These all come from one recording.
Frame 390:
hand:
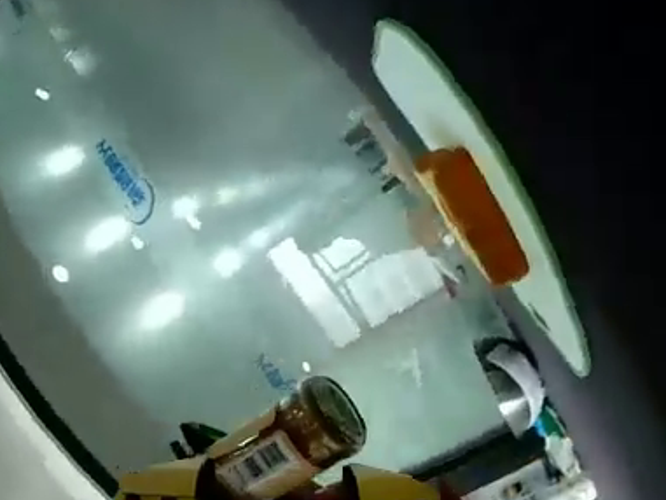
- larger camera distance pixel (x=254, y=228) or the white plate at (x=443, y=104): pixel (x=254, y=228)
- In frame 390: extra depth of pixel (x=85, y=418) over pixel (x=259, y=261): 198 mm
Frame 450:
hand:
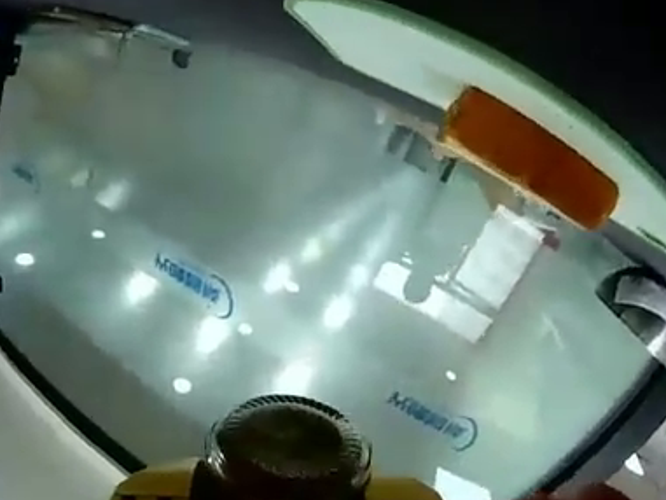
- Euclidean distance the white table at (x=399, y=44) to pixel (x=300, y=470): 176 mm
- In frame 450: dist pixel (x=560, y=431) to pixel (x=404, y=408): 403 mm
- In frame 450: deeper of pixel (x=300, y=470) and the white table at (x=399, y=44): the white table at (x=399, y=44)
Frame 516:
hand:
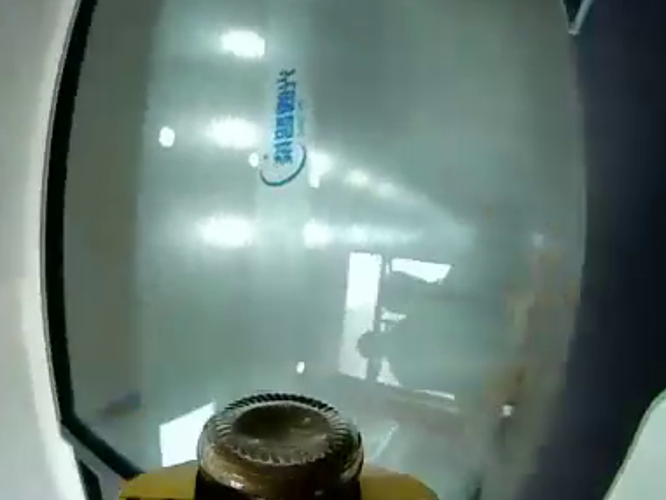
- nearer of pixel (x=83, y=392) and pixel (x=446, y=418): pixel (x=446, y=418)
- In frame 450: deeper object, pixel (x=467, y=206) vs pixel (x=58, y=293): pixel (x=58, y=293)
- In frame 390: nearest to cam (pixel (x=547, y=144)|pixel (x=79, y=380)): pixel (x=547, y=144)
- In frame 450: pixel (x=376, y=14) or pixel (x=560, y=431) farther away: pixel (x=560, y=431)
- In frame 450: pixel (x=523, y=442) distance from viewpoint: 712 mm
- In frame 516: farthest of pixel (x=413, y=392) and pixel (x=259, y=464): pixel (x=413, y=392)
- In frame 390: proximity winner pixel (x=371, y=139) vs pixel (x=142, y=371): pixel (x=371, y=139)
